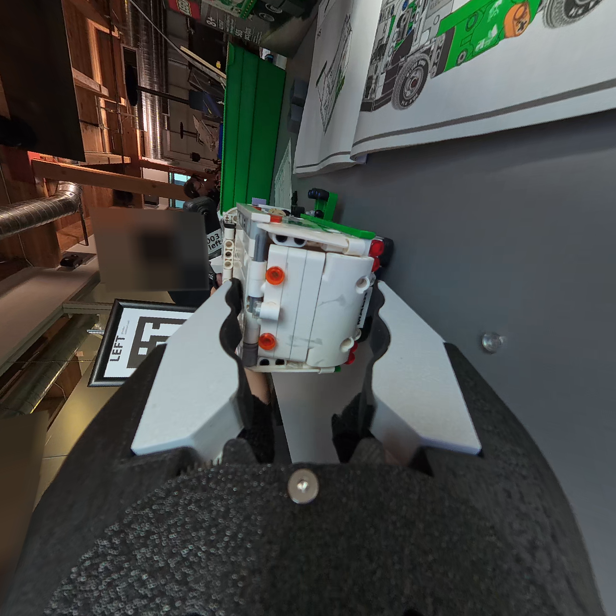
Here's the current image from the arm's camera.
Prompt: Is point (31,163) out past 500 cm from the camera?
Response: no

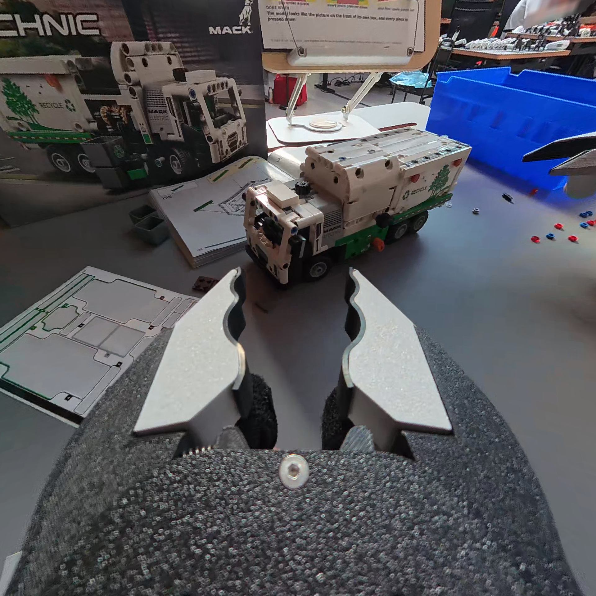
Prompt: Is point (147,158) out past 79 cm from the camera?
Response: no

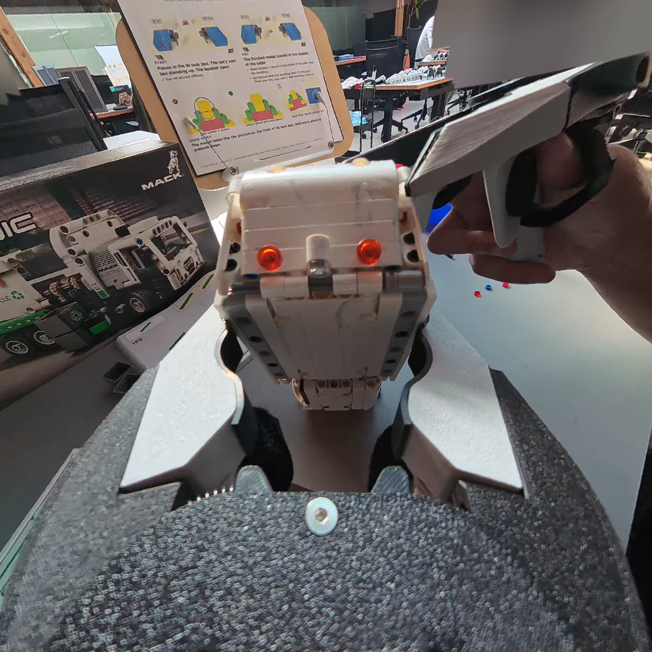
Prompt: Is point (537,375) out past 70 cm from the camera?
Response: no

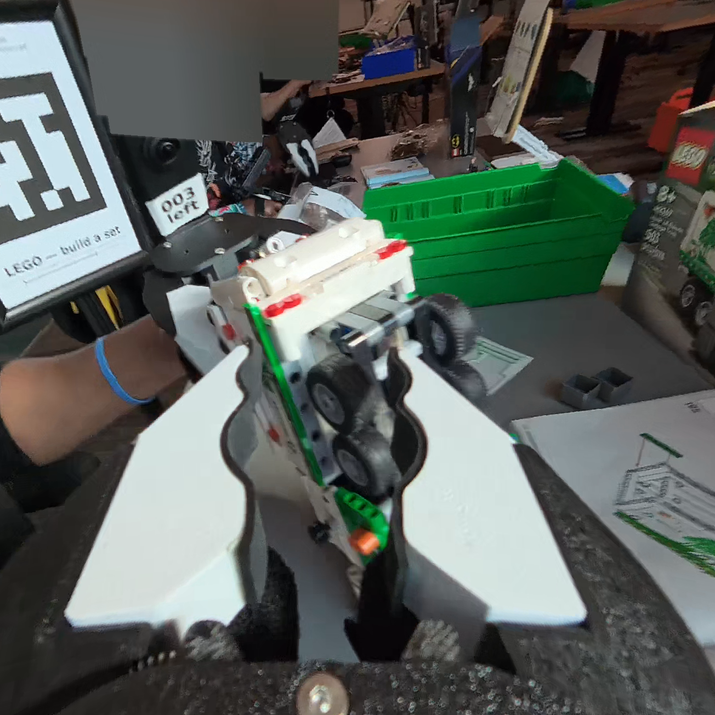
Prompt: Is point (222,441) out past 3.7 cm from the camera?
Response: yes

